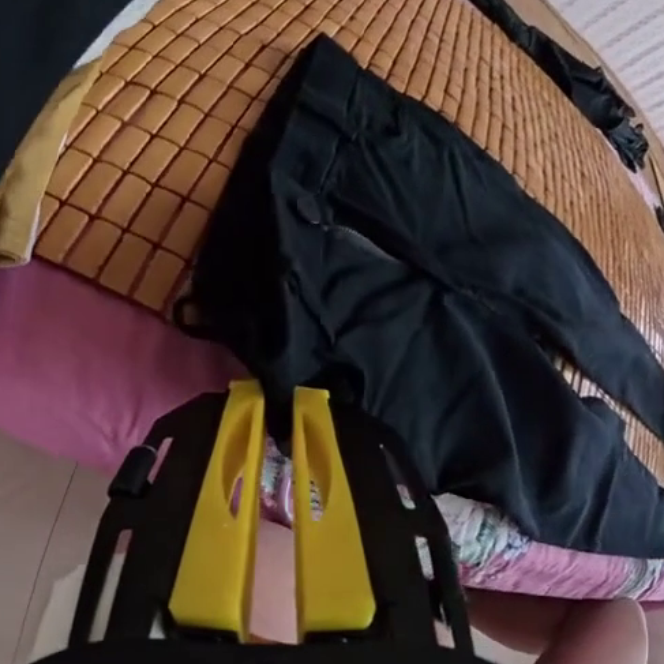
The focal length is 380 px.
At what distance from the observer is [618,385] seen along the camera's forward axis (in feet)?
1.639

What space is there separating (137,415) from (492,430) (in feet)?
0.910

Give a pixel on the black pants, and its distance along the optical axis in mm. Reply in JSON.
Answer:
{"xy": [441, 287], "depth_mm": 323}

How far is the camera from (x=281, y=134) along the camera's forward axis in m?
0.290

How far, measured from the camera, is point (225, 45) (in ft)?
1.050

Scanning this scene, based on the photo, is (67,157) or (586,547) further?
(586,547)

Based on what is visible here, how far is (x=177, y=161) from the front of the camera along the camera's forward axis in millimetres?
269

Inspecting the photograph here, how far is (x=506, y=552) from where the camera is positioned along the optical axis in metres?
0.349

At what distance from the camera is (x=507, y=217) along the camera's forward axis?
1.382 feet

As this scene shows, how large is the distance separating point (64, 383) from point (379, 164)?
1.014ft

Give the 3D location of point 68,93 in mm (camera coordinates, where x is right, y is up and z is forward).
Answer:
(-186, 186, 214)

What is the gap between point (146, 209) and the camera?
0.250 metres

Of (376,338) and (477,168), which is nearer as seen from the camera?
(376,338)

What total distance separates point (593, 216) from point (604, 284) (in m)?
0.184

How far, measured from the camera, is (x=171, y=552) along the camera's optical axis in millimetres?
61

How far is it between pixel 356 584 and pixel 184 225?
10.19 inches

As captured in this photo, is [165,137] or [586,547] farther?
[586,547]

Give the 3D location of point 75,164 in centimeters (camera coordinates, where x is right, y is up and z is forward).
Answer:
(-18.4, 13.2, 23.2)

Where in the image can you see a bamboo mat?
(236, 14)
